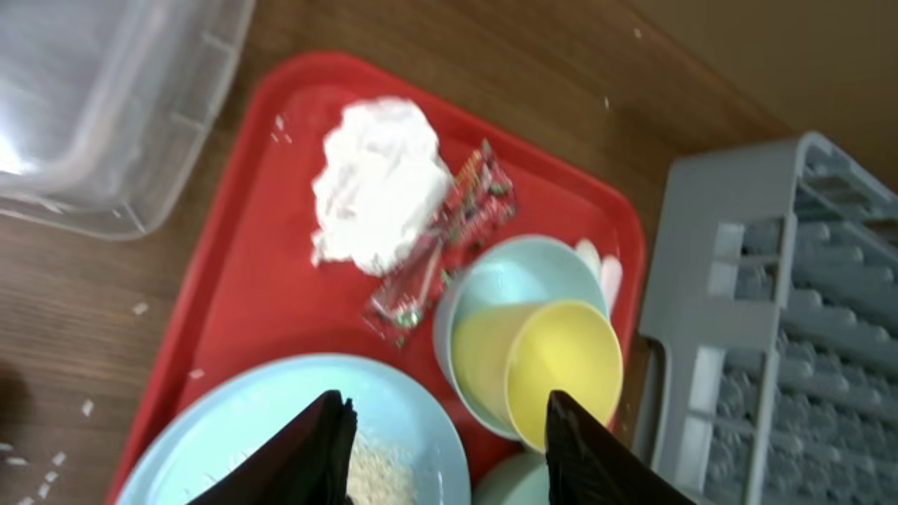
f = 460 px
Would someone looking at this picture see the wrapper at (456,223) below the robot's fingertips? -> no
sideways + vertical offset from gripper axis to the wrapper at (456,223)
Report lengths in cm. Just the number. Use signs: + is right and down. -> (0.5, 3.7)
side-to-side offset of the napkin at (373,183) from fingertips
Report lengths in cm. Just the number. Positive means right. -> -4.3
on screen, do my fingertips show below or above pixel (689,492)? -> above
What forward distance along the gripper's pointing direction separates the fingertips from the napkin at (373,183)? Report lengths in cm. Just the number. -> 18.1
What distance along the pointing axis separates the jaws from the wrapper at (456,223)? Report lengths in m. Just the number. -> 0.194
